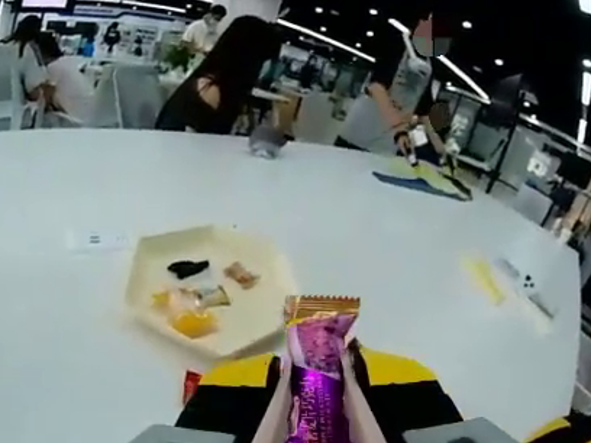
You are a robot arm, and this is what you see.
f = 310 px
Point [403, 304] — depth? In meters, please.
0.439 meters.
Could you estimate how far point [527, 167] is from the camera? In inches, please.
170.5 inches.
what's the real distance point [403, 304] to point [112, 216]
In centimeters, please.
47.4 centimeters.
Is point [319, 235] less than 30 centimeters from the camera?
No.
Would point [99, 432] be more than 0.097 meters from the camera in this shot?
Yes.
